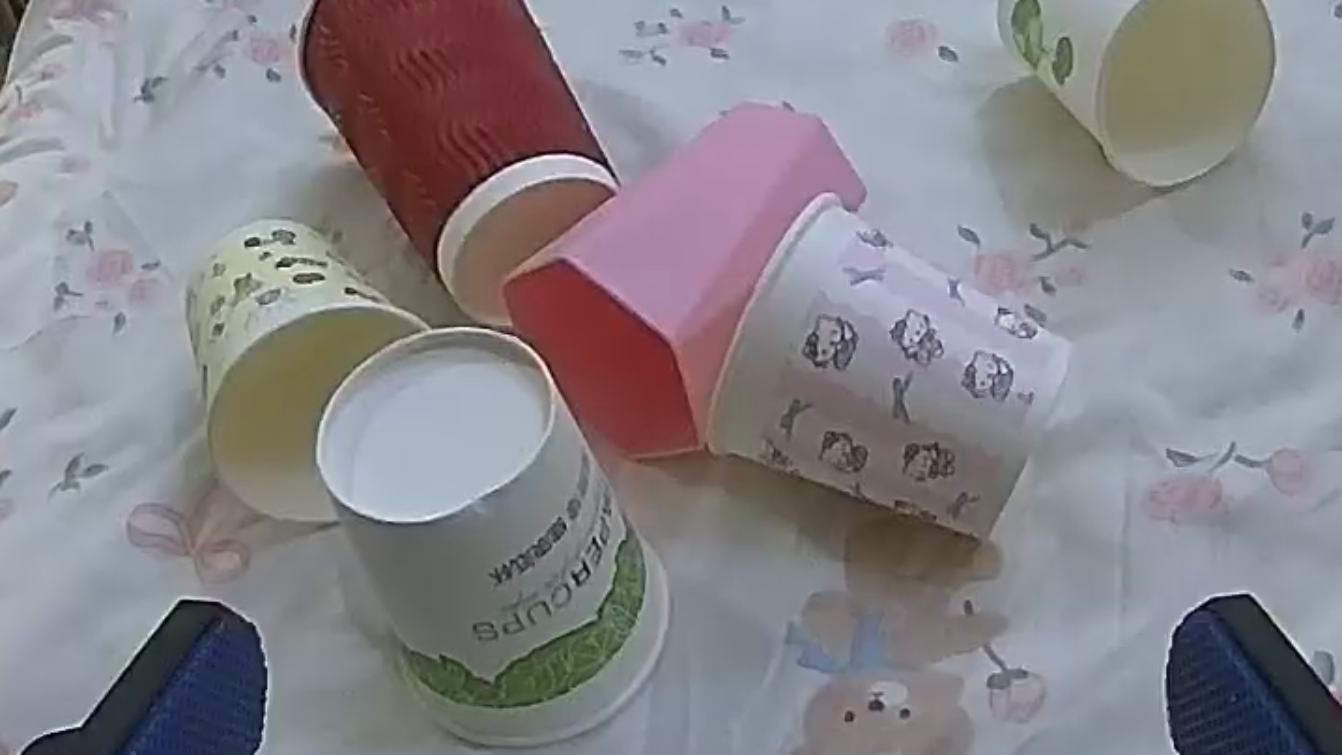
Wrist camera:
> In a mirror-image copy of the picture, is the red ribbed cup at (434, 70) farther left than the pink cartoon-print cup at (870, 372)?
No
> If the robot must leave behind whichever item appears nearer the bottom of the photo, which of the small cup at (505, 559) or the pink cartoon-print cup at (870, 372) does it take?
The pink cartoon-print cup
> Using column numbers that increase to the right, is the column of the pink cartoon-print cup at (870, 372) the smaller number compared with the red ribbed cup at (434, 70)?
No
> If you read the image row by row starting at the bottom edge, which of the pink cartoon-print cup at (870, 372) or the red ribbed cup at (434, 70) comes up first?
The pink cartoon-print cup
> If detections are sorted by top-left-origin y in ascending order, which comes first, the red ribbed cup at (434, 70) or the small cup at (505, 559)?
The red ribbed cup
